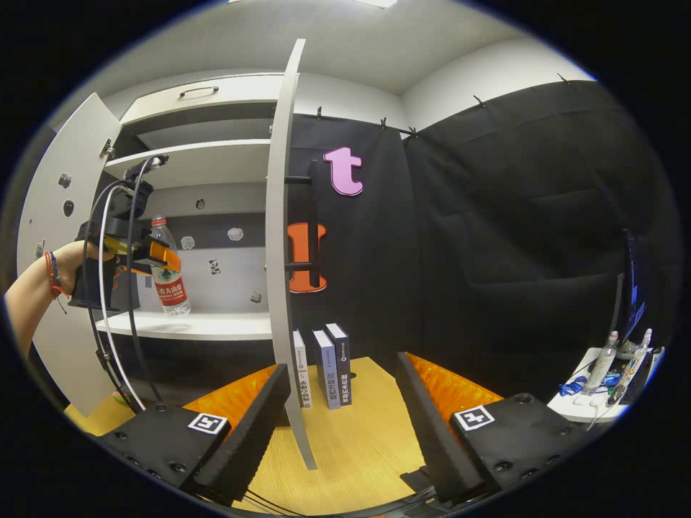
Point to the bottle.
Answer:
[170, 278]

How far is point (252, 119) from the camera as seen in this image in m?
0.519

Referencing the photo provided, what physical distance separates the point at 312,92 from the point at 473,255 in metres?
1.693

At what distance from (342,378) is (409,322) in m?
0.588

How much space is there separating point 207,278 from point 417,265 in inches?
36.08

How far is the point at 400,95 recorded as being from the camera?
69.14 inches

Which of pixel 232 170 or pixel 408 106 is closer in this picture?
pixel 232 170

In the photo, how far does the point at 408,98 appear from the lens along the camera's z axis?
5.675 feet

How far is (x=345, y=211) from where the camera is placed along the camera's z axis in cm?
101.5

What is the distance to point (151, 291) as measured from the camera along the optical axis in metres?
0.571

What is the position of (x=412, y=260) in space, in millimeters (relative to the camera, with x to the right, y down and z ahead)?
(329, 5, 1085)

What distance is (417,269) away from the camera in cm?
108.9

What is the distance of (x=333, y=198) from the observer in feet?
3.286

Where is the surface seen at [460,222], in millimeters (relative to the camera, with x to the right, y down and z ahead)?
(511, -185, 920)

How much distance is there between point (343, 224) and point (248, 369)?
75.9 centimetres

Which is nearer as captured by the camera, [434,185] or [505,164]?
[505,164]

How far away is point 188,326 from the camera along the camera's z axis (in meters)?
0.416
